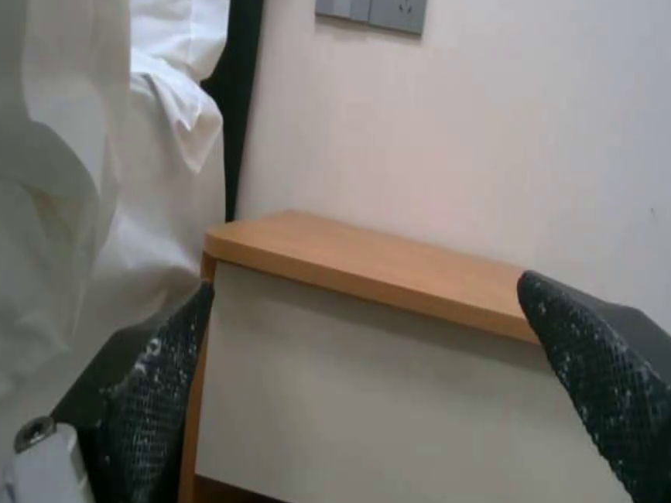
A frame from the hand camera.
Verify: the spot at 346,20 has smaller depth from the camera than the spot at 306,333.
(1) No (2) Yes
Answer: (1) No
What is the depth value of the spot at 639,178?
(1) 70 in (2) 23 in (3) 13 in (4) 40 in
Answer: (2) 23 in
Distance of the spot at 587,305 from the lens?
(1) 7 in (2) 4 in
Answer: (2) 4 in
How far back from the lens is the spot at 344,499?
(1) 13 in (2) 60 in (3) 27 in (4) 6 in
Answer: (1) 13 in
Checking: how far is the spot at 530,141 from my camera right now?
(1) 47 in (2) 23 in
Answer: (2) 23 in
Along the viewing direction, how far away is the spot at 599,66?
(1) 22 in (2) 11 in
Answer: (1) 22 in
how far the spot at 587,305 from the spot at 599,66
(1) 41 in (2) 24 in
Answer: (2) 24 in
